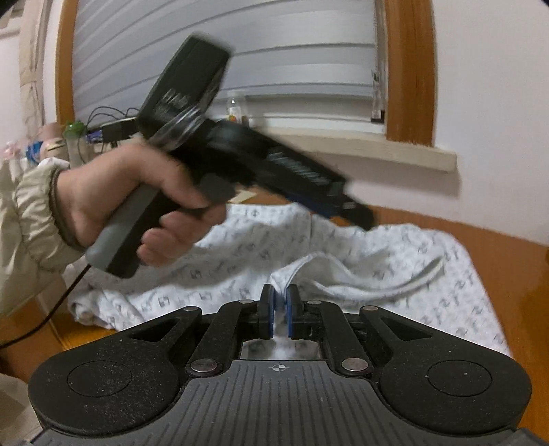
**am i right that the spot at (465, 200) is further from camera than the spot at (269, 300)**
yes

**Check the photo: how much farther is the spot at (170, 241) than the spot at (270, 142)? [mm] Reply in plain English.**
Just about 26 millimetres.

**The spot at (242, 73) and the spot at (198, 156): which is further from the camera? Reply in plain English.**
The spot at (242, 73), by depth.

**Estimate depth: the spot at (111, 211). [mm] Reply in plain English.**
158 millimetres from the camera.

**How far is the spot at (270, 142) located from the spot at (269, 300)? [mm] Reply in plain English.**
That's roughly 90 millimetres.

